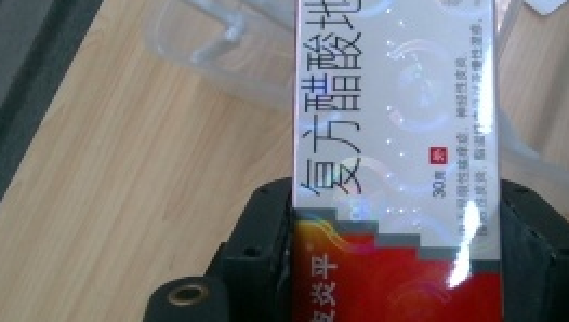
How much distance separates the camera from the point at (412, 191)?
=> 8.8 cm.
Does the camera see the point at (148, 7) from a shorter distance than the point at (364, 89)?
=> Nope.
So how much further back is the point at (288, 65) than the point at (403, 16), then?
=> Something like 31.0 cm.
